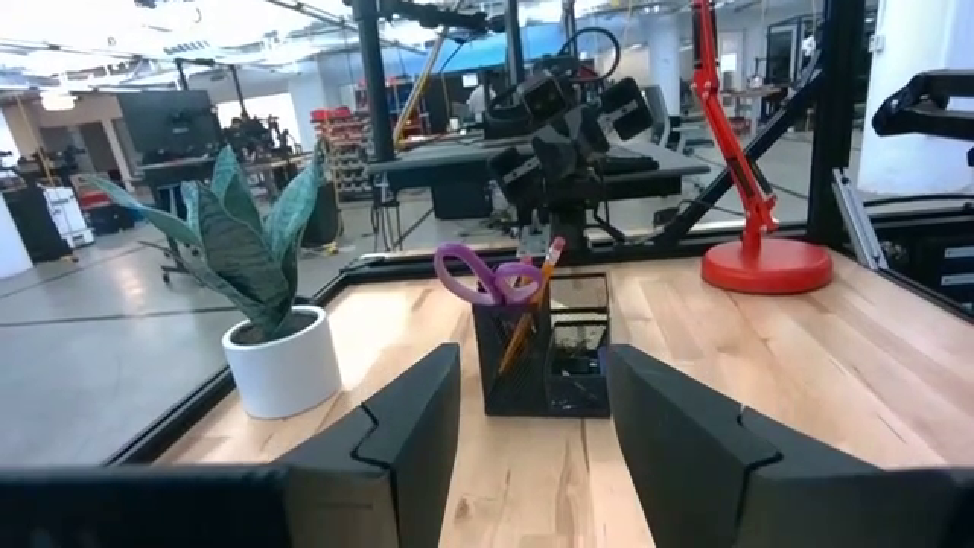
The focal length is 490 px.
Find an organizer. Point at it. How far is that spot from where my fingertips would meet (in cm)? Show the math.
Where the fingertips would meet: at (537, 365), depth ≈ 11.0 cm
Organizer: at (550, 385), depth ≈ 39.4 cm
Forward = object depth − fingertip depth = 39.4 − 11.0 = 28.4 cm
Right of the fingertips ≈ 3.7 cm
Down from the fingertips ≈ 6.6 cm
Distance = √(forward² + right² + down²) = √(28.4² + 3.7² + 6.6²) = 29.4 cm
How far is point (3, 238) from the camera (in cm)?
398.4
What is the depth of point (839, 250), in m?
0.669
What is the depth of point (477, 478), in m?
0.346
